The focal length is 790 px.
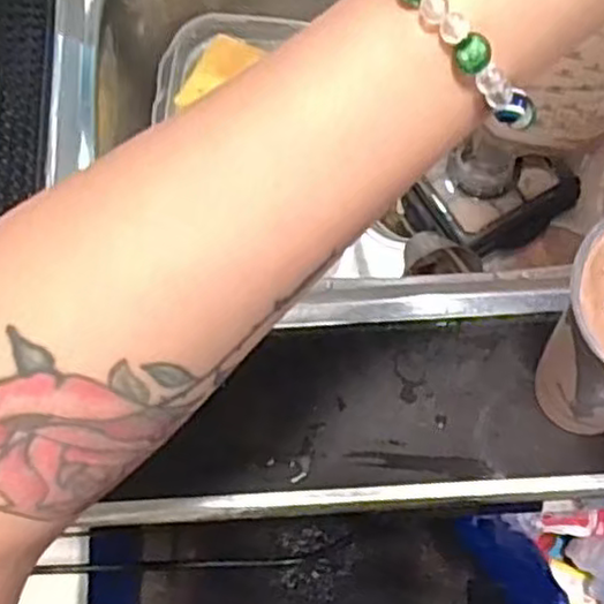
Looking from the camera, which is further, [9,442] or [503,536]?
[503,536]

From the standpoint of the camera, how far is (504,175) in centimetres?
72.1

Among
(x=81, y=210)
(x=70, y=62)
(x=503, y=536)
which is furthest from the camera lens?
(x=503, y=536)

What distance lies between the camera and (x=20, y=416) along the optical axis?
18.7 cm

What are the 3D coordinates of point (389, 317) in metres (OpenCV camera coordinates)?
(0.057, 0.010, 0.513)

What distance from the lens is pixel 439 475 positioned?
470 mm

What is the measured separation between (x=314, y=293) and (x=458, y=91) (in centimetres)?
35.6

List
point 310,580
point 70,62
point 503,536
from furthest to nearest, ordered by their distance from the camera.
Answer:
point 310,580 → point 503,536 → point 70,62

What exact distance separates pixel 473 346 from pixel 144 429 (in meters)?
0.327

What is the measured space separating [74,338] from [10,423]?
0.081 ft

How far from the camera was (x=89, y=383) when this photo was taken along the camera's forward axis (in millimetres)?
189

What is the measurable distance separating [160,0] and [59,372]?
52.2 centimetres

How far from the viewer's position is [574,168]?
2.337 feet

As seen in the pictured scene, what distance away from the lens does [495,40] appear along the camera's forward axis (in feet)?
0.556

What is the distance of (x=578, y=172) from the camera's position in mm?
715

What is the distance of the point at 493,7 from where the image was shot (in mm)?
167

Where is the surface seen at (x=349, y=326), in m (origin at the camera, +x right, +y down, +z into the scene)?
(0.031, 0.016, 0.509)

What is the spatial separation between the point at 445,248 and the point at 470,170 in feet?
0.284

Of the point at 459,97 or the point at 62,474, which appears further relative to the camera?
the point at 62,474

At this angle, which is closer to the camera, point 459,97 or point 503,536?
point 459,97

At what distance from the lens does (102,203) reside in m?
0.188

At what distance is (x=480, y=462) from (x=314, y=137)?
33.8 cm

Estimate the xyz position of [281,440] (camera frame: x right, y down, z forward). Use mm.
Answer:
(-13, 87, 494)
